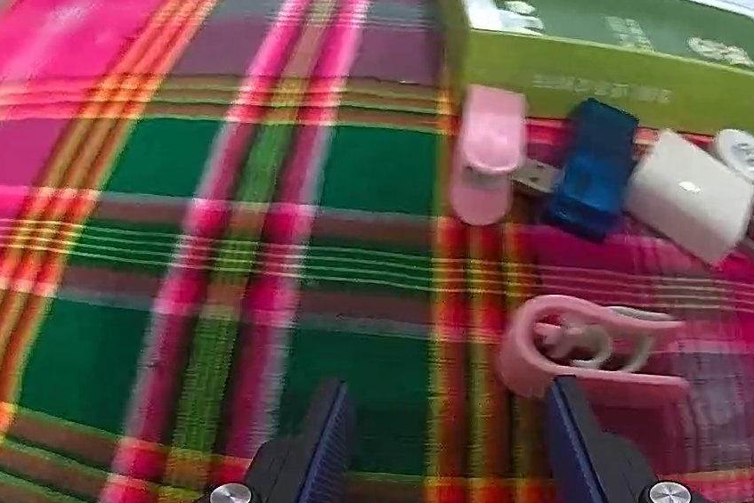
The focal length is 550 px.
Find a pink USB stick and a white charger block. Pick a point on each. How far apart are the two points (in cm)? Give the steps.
Pink USB stick: pixel (489, 151), depth ≈ 14.9 cm
White charger block: pixel (693, 191), depth ≈ 15.8 cm
Offset in the image plane ≈ 6.6 cm
Depth offset = 15.8 - 14.9 = 0.9 cm
Total distance = √(offset in the image plane² + depth offset²) = √(6.6² + 0.9²) = 6.7 cm
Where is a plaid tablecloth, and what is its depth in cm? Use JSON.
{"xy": [164, 214], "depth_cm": 15.2}
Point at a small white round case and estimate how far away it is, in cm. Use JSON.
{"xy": [747, 156], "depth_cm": 17.5}
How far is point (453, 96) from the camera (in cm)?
19.3
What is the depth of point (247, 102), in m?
0.18
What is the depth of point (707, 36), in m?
0.26
